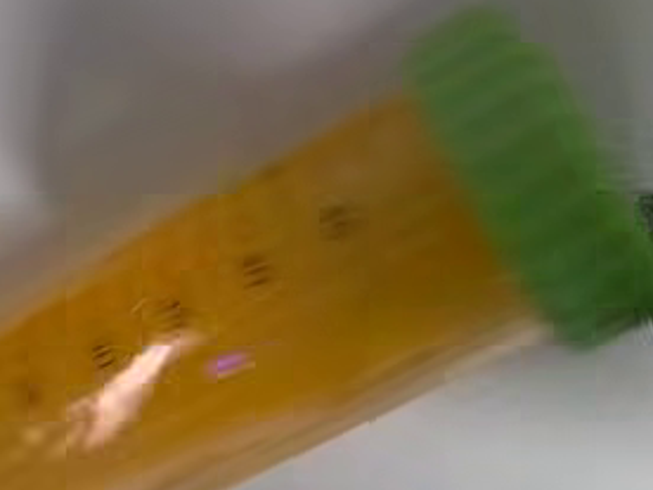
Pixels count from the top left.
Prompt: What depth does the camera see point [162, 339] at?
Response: 10cm

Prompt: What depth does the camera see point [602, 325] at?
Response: 9cm

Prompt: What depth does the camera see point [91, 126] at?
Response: 11cm

